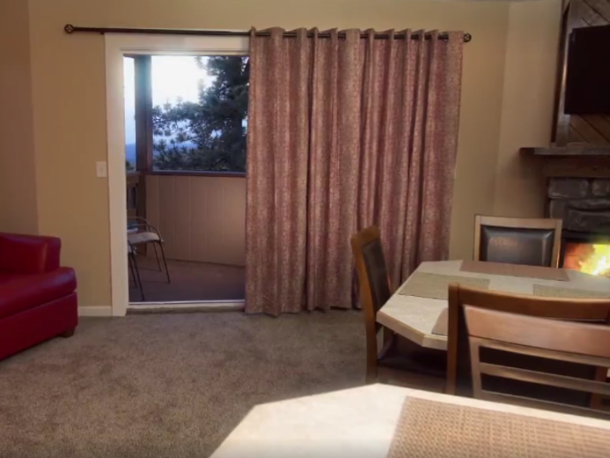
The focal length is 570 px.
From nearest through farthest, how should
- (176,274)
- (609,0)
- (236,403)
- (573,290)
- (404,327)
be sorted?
(404,327), (573,290), (236,403), (609,0), (176,274)

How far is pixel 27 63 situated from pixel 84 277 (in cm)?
154

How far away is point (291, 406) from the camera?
1086mm

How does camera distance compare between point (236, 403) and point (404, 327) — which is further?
point (236, 403)

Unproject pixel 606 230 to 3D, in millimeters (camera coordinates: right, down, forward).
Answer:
(2085, 9, 3906)

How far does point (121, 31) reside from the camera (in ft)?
12.9

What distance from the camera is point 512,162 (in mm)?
4299

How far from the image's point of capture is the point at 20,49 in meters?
3.93

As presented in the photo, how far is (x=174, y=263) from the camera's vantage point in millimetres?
5992

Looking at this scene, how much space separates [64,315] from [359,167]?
224 cm

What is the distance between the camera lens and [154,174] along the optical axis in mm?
6002

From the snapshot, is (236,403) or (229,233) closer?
(236,403)

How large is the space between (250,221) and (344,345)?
1156mm

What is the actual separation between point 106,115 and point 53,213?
80 cm

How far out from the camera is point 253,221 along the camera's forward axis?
164 inches

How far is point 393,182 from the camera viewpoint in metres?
4.17

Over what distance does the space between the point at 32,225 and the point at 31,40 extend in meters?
1.29

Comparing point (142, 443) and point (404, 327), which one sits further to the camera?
point (142, 443)

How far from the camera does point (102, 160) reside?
13.4 feet

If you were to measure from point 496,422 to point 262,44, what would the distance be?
3418mm

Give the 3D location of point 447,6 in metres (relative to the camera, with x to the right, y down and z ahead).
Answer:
(1.03, -1.61, 4.10)

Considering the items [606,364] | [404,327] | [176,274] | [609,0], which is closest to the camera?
[606,364]

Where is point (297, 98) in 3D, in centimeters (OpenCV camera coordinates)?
(-6, -93, 403)
